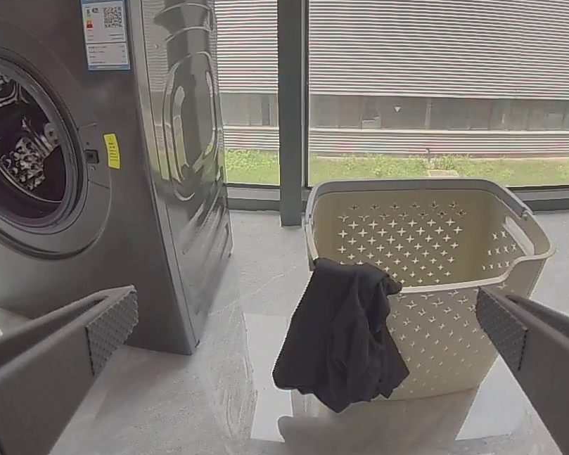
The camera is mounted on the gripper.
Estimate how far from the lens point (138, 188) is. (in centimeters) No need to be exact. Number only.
53
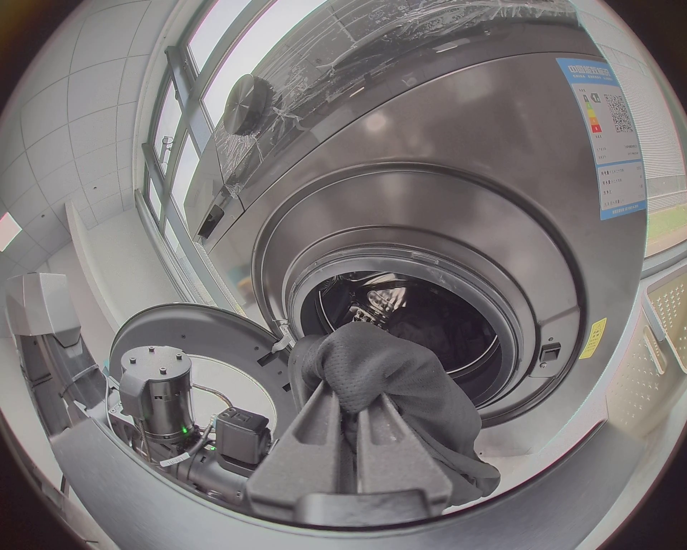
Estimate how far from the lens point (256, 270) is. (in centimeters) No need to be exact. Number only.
26
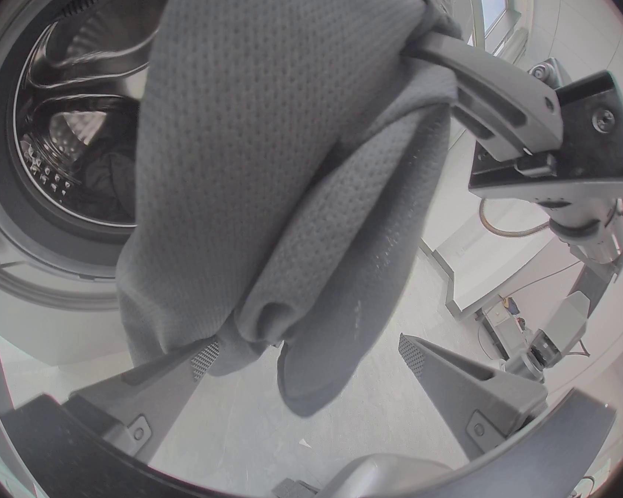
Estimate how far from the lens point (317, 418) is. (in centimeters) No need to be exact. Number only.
44
